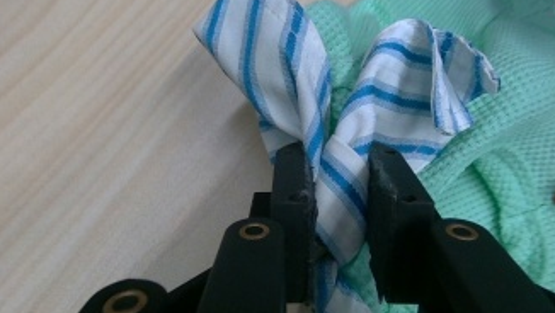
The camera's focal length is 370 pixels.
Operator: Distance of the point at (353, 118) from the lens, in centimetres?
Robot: Roughly 9.9cm from the viewpoint.
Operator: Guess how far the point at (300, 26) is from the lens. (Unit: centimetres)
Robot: Its depth is about 9.6cm.
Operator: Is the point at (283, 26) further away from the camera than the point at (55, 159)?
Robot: no
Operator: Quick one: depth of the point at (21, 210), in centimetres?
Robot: 14.0cm, roughly.
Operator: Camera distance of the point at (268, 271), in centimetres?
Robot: 6.0cm, roughly.
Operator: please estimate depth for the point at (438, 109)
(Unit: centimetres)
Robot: It's roughly 9.4cm from the lens.
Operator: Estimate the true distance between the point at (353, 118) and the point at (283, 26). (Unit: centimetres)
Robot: I'd say 3.0cm.
